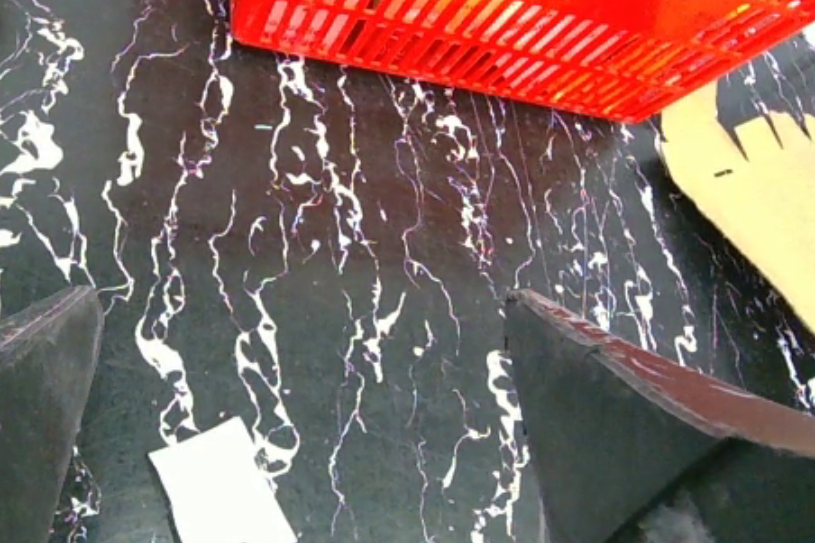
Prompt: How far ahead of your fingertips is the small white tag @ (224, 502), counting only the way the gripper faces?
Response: 3.1 cm forward.

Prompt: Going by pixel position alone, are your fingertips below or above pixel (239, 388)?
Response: In the image, the fingertips are above pixel (239, 388).

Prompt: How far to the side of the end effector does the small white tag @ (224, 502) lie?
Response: Probably 3.9 cm left.

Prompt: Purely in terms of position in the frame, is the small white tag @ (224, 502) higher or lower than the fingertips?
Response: The small white tag @ (224, 502) is lower in the frame.

